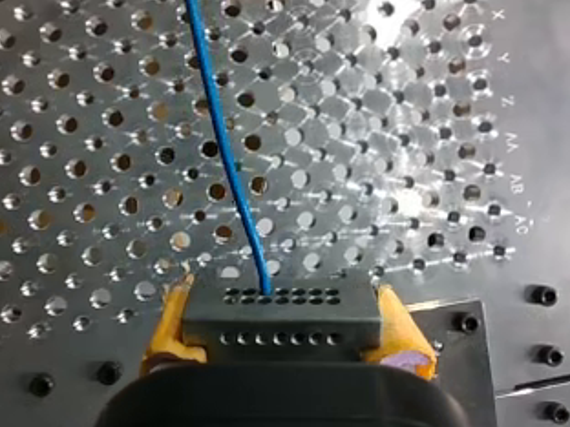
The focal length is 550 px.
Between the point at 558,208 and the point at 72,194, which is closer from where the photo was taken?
the point at 72,194

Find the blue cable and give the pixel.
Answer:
(225,145)

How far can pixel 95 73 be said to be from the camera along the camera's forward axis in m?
0.25

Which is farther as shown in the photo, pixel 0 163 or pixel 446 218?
pixel 446 218

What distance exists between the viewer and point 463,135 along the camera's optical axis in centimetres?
26.5

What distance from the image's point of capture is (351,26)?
256mm

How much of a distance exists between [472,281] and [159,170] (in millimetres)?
159

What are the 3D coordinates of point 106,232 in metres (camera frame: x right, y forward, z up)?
(-0.082, 0.251, -0.009)

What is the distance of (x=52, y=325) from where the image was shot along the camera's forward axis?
0.25 m

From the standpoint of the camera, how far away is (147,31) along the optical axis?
0.809ft

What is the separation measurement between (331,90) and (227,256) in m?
0.09

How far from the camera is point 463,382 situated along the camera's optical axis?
0.27 m

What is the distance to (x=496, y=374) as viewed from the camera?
10.77 inches

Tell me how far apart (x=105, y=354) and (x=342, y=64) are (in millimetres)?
174

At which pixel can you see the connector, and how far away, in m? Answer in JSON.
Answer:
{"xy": [282, 323], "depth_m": 0.109}

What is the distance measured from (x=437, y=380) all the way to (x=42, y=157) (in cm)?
21.1

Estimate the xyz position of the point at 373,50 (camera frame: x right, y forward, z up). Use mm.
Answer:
(41, 258, 75)

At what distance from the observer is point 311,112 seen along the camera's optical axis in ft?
0.84
